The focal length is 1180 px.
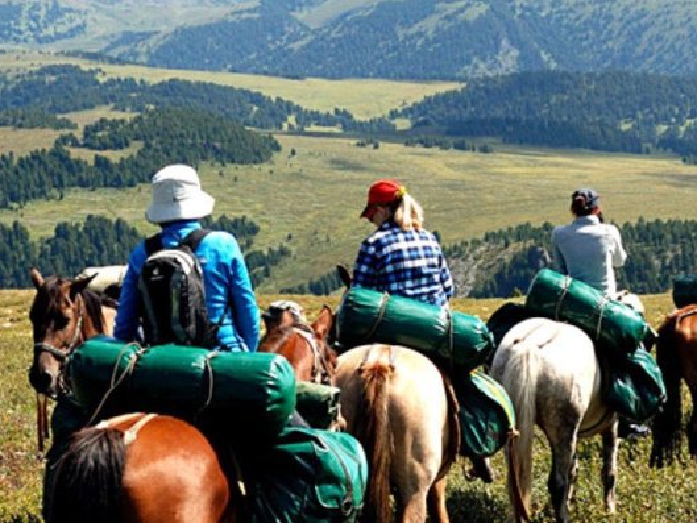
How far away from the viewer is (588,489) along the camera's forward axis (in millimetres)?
16416

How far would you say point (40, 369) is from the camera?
15084 mm

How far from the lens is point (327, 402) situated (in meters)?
9.48

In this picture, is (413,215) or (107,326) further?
(107,326)

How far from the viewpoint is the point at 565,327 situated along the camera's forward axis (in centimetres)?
1519

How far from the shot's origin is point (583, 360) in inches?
590

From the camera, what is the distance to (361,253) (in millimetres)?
12333

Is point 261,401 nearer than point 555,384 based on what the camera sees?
Yes

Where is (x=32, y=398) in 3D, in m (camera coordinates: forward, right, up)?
(24.99, -6.53, -2.84)

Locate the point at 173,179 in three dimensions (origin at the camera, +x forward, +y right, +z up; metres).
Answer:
(9.37, -1.37, 0.64)

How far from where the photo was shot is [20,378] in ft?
91.3

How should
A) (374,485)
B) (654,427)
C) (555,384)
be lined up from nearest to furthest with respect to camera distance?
1. (374,485)
2. (555,384)
3. (654,427)

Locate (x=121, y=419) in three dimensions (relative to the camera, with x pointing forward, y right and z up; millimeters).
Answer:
(8092, -1520, -1065)

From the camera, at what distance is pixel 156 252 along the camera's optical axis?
31.3 ft

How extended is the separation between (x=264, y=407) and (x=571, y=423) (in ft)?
24.0

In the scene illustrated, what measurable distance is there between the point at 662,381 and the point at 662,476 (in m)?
1.51

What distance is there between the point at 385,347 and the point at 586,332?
472 cm

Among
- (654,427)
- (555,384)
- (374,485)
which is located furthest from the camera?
(654,427)

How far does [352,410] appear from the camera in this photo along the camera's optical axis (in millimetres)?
11159

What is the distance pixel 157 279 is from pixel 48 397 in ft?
23.8

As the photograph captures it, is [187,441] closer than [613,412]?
Yes

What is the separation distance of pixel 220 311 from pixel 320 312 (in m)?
2.82

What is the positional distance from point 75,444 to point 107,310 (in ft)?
29.6
